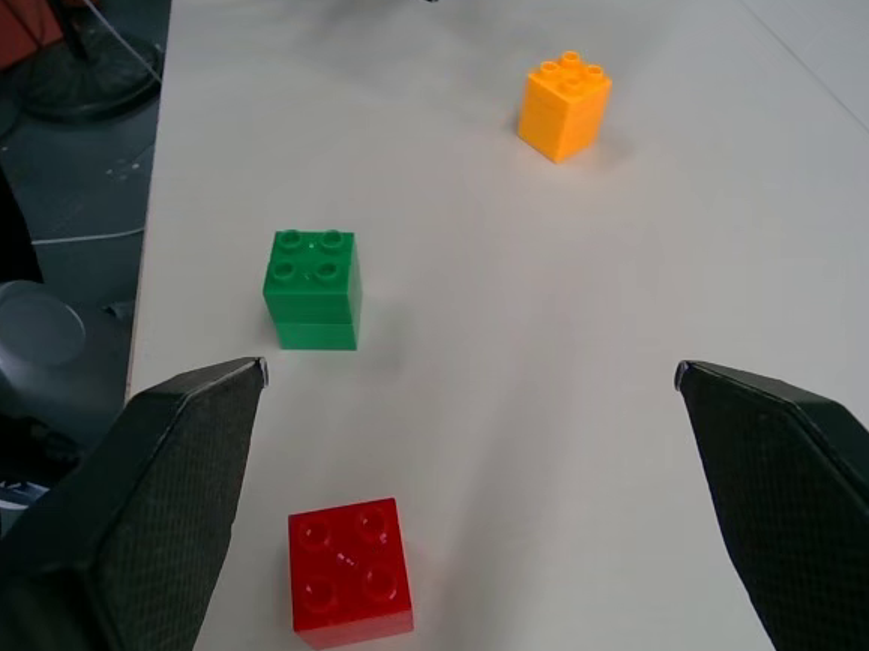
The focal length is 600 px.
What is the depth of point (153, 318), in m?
0.246
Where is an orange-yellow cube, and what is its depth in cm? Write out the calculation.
Location: (566, 93)
Edges: (548, 156), (577, 53)
Size in the image = sqrt((577 - 548)**2 + (156 - 53)**2) = 107 px
Actual size ~ 5.1 cm
Depth = focal length * actual size / size in the image = 600 * 5.1 / 107 = 28.6 cm
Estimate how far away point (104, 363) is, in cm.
39.5
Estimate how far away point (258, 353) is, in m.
0.238
